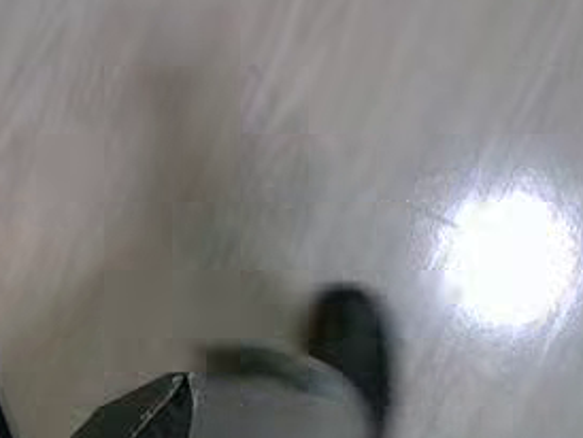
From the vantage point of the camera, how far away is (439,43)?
62.2cm

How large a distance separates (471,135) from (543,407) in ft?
0.674

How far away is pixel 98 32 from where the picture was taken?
659 millimetres

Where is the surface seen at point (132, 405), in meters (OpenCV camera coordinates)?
(-0.018, 0.022, 0.100)

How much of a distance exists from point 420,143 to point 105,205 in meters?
0.236

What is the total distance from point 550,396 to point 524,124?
0.199 m

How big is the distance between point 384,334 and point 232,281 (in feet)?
0.381

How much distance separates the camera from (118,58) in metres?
0.656

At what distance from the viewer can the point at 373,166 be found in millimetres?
626

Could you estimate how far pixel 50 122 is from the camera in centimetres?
66.3

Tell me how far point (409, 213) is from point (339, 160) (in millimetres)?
64

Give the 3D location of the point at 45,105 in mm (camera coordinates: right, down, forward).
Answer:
(-179, -82, 663)

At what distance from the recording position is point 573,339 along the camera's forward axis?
0.607 m

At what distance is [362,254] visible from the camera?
24.52 inches

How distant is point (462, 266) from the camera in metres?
0.615

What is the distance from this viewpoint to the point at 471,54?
61.9 centimetres

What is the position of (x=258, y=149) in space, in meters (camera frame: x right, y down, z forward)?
(-0.022, -0.049, 0.638)

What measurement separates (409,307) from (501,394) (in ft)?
0.305
